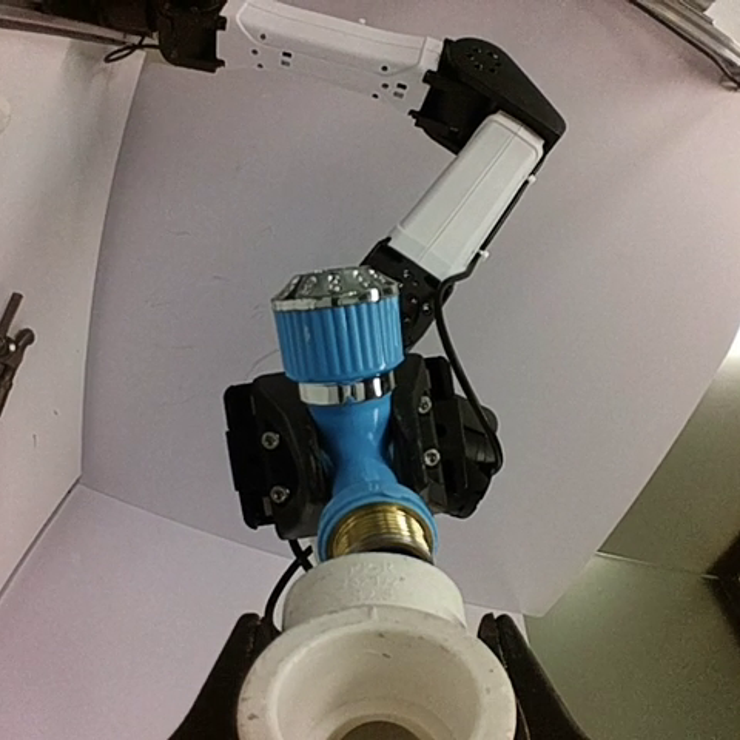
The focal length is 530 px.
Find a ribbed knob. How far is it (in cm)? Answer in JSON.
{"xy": [339, 335], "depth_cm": 14.3}
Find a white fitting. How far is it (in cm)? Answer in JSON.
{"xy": [376, 646], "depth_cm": 7.2}
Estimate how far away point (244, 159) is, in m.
0.633
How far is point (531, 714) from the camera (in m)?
0.064
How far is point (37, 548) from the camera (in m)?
0.705
